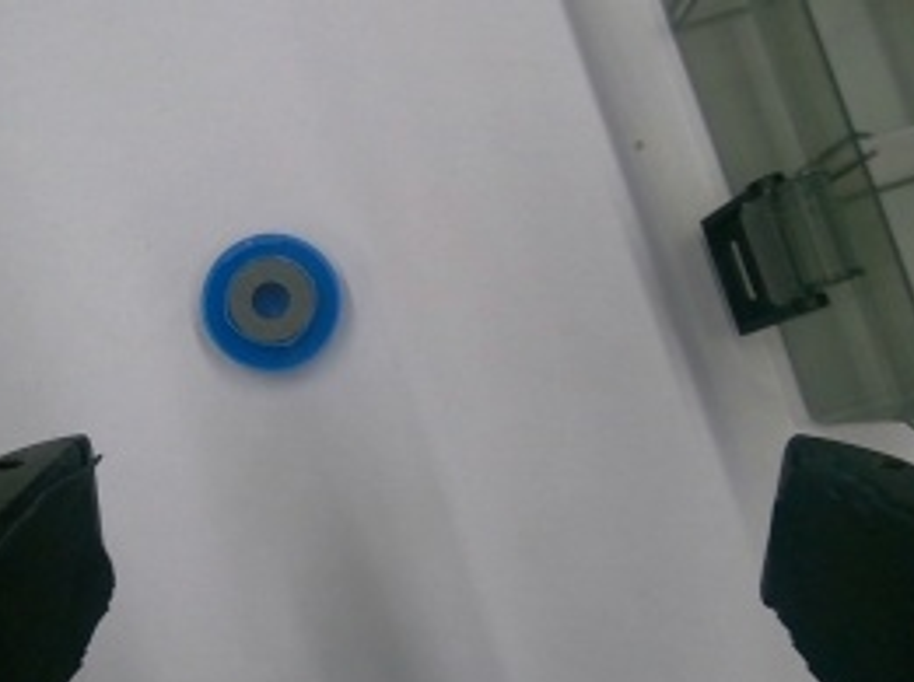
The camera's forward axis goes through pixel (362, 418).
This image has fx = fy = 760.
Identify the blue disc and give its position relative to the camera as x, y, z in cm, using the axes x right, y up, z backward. (-1.9, 2.7, -16.1)
